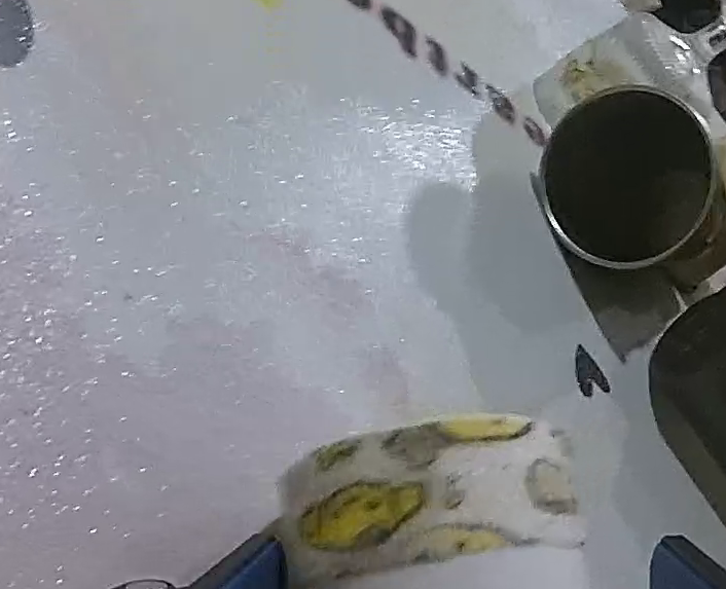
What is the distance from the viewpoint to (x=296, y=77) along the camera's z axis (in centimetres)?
25.8

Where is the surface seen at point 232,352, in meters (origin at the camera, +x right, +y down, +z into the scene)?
(-0.032, 0.014, 0.186)

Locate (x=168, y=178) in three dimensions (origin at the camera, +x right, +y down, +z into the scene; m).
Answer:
(-0.052, -0.031, 0.197)

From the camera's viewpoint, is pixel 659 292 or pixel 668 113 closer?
pixel 668 113

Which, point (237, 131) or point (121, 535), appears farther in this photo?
point (237, 131)

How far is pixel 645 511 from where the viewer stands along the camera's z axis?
0.924ft

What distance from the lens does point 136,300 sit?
0.569 feet

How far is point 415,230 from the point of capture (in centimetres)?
26.3

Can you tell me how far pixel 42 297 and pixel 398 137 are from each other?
163 mm

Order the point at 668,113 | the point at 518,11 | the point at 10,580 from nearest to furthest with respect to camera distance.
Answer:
1. the point at 10,580
2. the point at 668,113
3. the point at 518,11

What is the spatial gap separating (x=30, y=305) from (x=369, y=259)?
0.368 ft

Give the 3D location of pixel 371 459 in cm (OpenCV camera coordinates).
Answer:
(0.1, 2.9, 13.4)

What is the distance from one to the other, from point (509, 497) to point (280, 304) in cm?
9.4

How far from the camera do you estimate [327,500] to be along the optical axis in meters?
0.134

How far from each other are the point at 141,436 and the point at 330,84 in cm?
15.7

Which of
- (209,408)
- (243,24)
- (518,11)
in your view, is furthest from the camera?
(518,11)

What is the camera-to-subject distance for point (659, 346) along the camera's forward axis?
1.149ft

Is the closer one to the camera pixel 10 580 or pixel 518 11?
pixel 10 580

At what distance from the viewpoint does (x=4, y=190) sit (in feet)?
0.529

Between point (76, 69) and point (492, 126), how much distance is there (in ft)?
0.668

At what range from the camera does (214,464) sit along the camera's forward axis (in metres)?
0.167

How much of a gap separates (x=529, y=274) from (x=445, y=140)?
64mm

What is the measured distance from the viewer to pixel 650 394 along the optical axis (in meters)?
0.330
